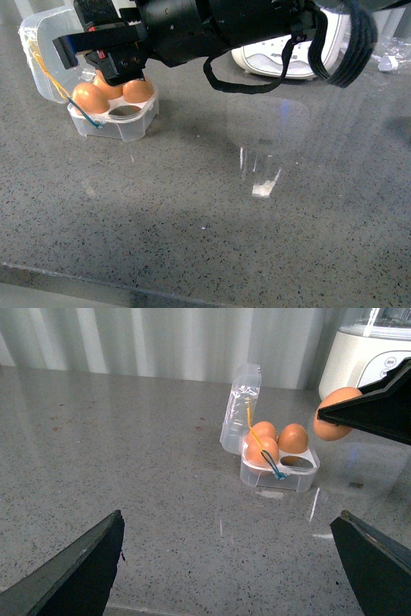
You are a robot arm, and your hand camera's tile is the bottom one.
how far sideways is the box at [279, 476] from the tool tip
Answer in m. The horizontal offset in the image from the tool tip to the box at [279, 476] is 0.082 meters right.
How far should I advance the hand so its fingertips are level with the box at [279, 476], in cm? The box at [279, 476] lies ahead of the gripper tips, along the gripper axis, by 18.4 centimeters.
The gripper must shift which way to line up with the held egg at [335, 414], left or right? Horizontally, the held egg at [335, 414] is offset from the gripper to the right.
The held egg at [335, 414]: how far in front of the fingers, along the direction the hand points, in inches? The fingertips would come level with the held egg at [335, 414] after a forward move of 5.8 inches.
